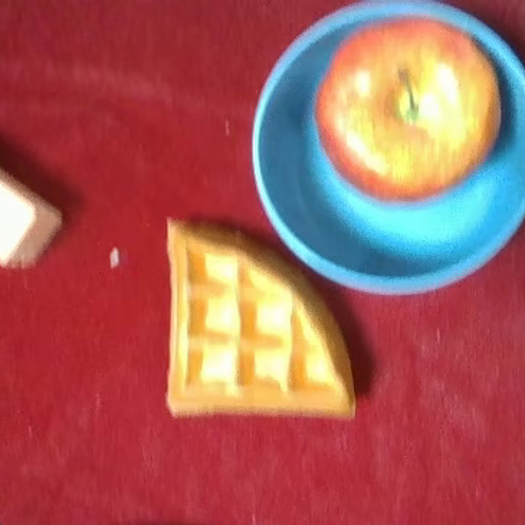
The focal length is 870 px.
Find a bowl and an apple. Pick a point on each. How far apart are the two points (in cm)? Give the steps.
Bowl: pixel (373, 245), depth ≈ 39.5 cm
Apple: pixel (407, 114), depth ≈ 33.1 cm
Difference across the image ≈ 4.3 cm
Depth difference = 39.5 − 33.1 = 6.4 cm
Distance = √(difference across the image² + depth difference²) = √(4.3² + 6.4²) = 7.7 cm
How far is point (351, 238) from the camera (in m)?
0.394
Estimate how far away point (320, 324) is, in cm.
37.4
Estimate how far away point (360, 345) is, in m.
0.404
